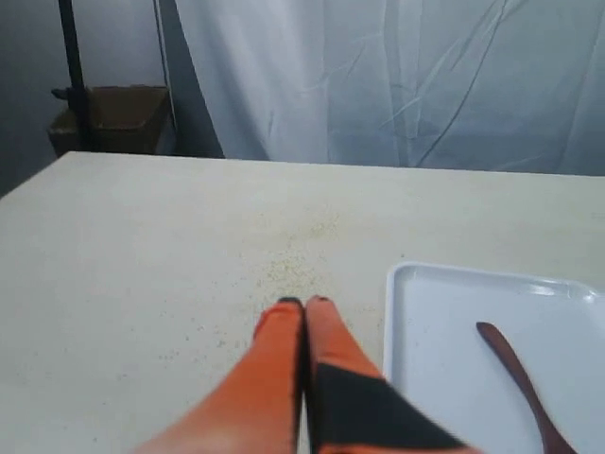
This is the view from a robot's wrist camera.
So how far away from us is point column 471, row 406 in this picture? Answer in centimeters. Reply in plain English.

33.2 cm, roughly.

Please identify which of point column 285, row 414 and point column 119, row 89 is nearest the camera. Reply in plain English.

Point column 285, row 414 is nearer the lens.

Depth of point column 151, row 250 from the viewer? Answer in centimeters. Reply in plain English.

About 49.7 cm.

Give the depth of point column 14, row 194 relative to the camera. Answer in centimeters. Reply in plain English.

It's roughly 60.4 cm from the lens.

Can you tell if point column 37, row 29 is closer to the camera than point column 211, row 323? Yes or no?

no

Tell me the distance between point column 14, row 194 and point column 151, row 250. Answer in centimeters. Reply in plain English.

Around 24.3 cm, point to point.

